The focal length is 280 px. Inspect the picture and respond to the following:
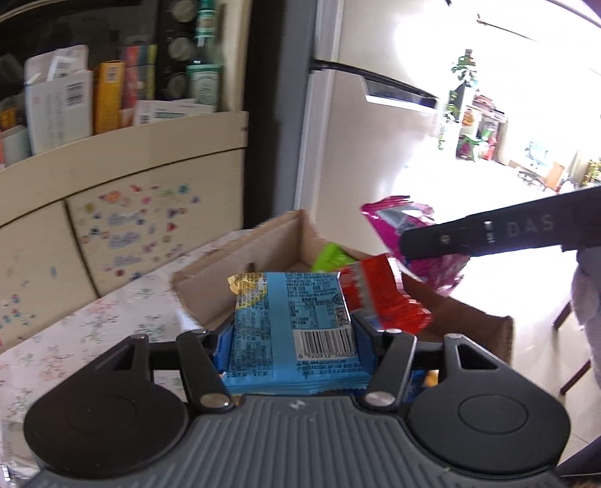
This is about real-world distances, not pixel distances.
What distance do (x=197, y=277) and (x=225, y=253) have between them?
0.127 ft

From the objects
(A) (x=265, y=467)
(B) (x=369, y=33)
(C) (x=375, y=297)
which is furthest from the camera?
(B) (x=369, y=33)

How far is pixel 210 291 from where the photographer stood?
270mm

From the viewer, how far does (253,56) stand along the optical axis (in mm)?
408

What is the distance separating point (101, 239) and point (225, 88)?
10.85 inches

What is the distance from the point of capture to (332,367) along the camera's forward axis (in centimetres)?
11.1

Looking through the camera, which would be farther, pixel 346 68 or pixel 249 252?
pixel 346 68

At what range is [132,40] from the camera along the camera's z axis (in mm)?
251

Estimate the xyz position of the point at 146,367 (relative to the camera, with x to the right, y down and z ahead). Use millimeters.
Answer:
(-44, 34, 69)

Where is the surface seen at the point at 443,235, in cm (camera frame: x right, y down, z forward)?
(7.1, -0.8, 12.3)

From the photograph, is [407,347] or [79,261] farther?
[79,261]

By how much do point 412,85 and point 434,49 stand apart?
0.206 meters

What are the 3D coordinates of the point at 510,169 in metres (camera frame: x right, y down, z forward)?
(3.229, -1.253, 3.197)

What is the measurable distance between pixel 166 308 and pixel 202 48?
369 millimetres

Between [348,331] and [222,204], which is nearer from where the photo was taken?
[348,331]

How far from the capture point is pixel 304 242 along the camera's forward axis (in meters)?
0.374

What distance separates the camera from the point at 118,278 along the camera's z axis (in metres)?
0.329

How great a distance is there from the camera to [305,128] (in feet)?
1.354

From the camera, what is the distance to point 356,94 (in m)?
0.374

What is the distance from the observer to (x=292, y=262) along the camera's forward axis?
381 millimetres

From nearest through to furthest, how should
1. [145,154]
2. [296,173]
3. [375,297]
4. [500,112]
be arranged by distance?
[375,297] → [145,154] → [296,173] → [500,112]

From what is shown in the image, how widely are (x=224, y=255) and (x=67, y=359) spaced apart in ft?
0.764

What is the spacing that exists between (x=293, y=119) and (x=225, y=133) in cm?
12.1
